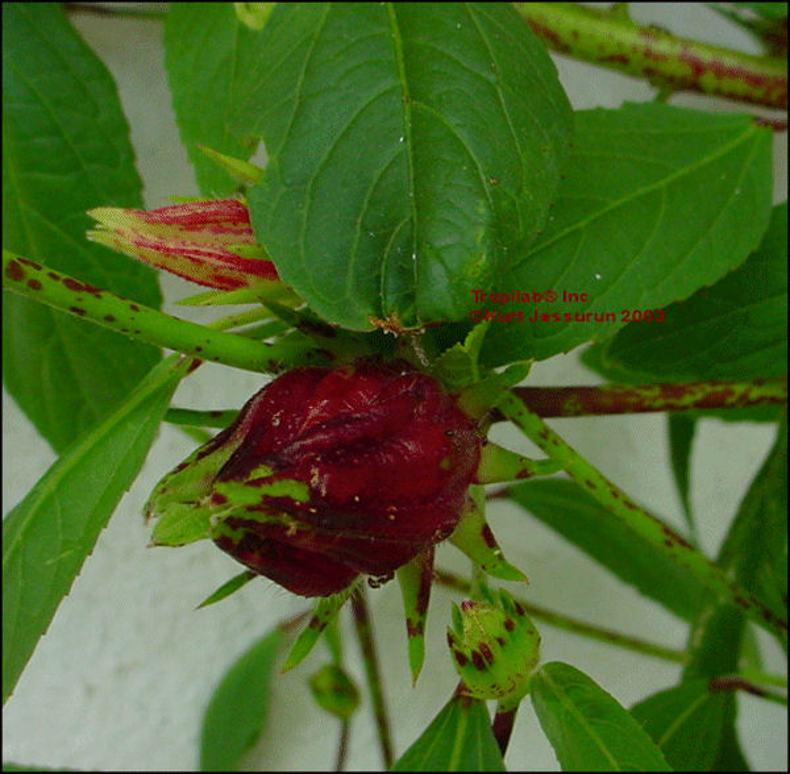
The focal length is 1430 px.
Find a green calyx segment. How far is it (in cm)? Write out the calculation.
Pixel: (416, 606)
Endpoints: (414, 682), (418, 554)
Apparent span = √((418 − 414)² + (682 − 554)²) = 128 px
True span ≈ 1.6 cm
Depth = focal length × true span ÷ apparent span = 1430 × 1.6 ÷ 128 = 17.9 cm
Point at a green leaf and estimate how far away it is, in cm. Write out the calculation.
Pixel: (637, 223)
Endpoints: (487, 360), (753, 123)
Apparent span = √((753 − 487)² + (360 − 123)²) = 356 px
True span ≈ 5.5 cm
Depth = focal length × true span ÷ apparent span = 1430 × 5.5 ÷ 356 = 22.1 cm
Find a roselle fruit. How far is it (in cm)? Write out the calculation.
Pixel: (335, 475)
Endpoints: (150, 512), (479, 436)
Apparent span = √((479 − 150)² + (512 − 436)²) = 338 px
True span ≈ 3.8 cm
Depth = focal length × true span ÷ apparent span = 1430 × 3.8 ÷ 338 = 16.1 cm
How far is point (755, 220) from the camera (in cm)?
23.0
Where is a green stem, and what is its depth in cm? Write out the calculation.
Pixel: (639, 516)
Endpoints: (499, 400), (784, 637)
Apparent span = √((784 − 499)² + (637 − 400)²) = 371 px
True span ≈ 5.4 cm
Depth = focal length × true span ÷ apparent span = 1430 × 5.4 ÷ 371 = 20.8 cm
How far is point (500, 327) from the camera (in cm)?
19.8
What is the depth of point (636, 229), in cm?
21.9
